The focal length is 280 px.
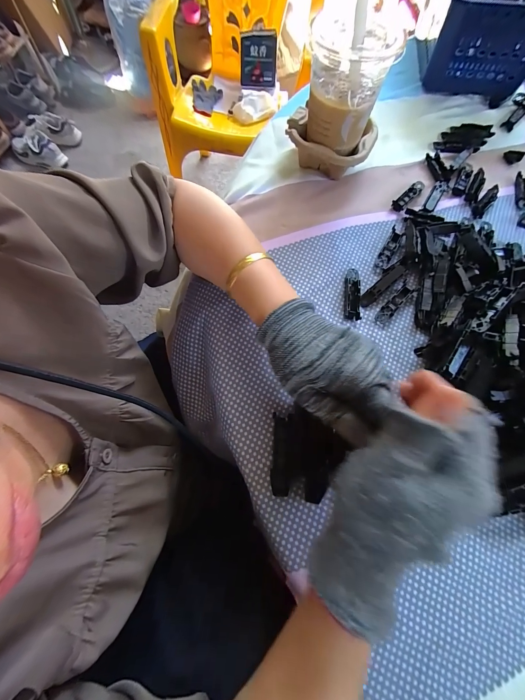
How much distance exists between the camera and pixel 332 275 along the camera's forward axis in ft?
1.059

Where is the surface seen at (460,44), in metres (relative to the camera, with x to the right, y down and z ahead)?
(0.283, -0.437, 0.396)

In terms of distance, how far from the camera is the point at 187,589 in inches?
11.68

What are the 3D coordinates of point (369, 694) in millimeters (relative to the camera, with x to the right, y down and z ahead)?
(79, 256, 206)

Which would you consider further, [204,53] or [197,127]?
[204,53]

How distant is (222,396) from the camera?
274mm

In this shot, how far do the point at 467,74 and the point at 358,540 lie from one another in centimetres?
66.1

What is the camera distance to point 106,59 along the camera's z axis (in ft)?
6.016

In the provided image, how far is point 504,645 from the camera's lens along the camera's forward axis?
219mm

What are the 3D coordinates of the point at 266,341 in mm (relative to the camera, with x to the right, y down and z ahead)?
(3, -7, 218)

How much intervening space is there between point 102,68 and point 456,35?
2383mm

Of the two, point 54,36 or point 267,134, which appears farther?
point 54,36

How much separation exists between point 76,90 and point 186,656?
8.910 ft

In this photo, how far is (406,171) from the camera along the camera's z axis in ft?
1.278

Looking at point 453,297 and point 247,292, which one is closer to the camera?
point 247,292

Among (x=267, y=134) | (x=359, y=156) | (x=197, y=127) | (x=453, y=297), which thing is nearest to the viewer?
(x=453, y=297)

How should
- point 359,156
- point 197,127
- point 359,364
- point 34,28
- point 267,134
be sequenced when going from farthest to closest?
point 34,28
point 197,127
point 267,134
point 359,156
point 359,364

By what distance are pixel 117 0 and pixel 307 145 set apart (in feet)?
6.354

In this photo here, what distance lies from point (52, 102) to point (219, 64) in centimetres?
112.4

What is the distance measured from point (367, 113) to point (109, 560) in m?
0.496

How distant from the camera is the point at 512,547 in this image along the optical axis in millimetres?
241

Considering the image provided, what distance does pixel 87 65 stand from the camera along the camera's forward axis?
1.783m

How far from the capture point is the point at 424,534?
13.2cm
